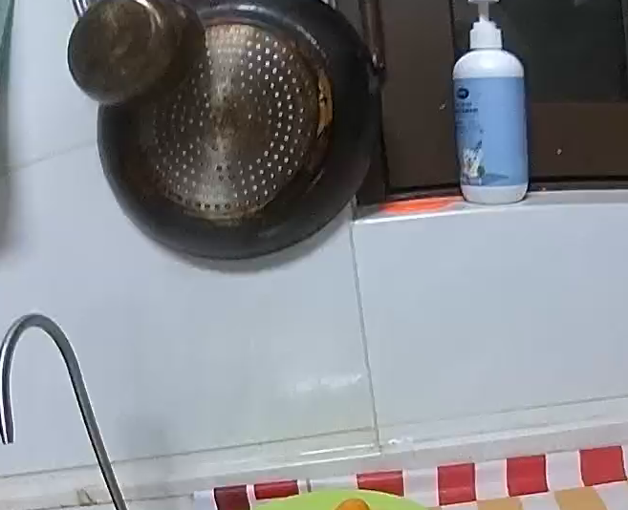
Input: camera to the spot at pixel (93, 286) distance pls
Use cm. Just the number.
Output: 50.3
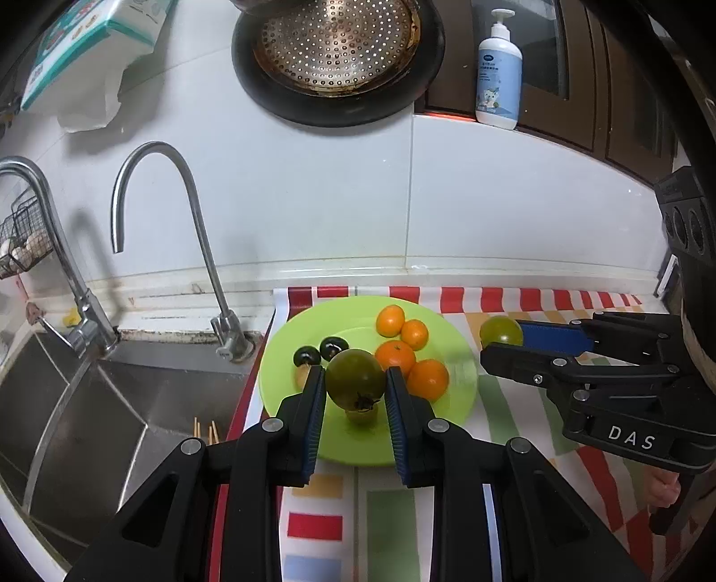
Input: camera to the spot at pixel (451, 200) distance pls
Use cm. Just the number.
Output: 31.1
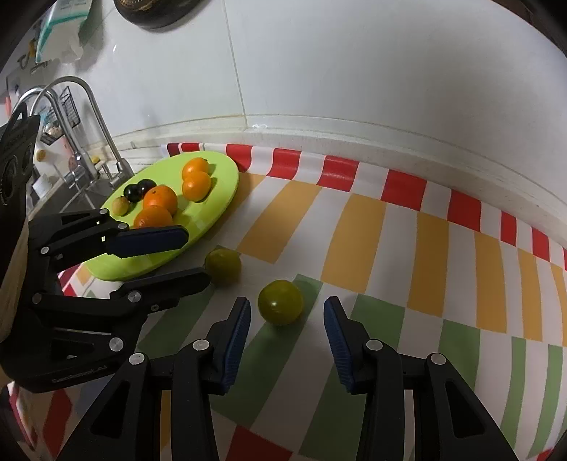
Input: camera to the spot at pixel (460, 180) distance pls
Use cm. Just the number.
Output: 17.7
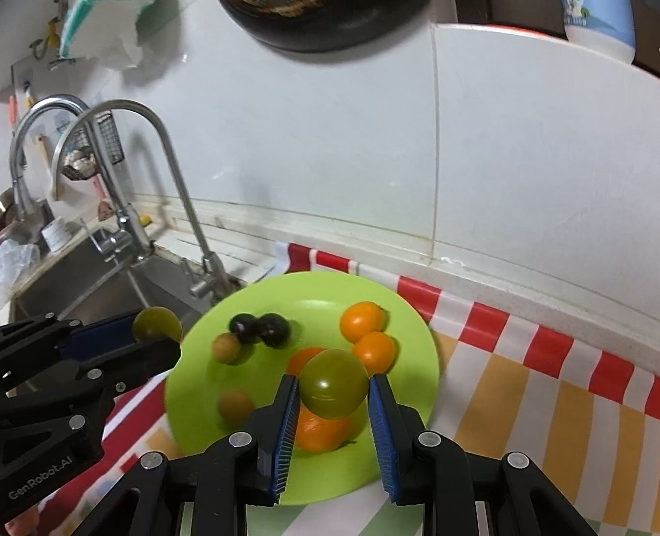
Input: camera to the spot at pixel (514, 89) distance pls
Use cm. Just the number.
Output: 14.7
